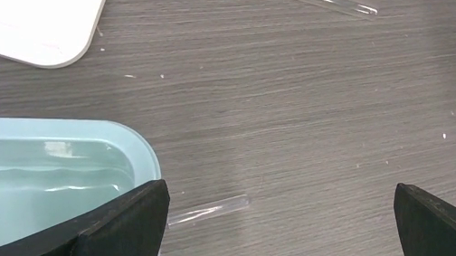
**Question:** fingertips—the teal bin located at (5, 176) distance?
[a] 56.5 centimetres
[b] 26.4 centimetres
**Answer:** [b]

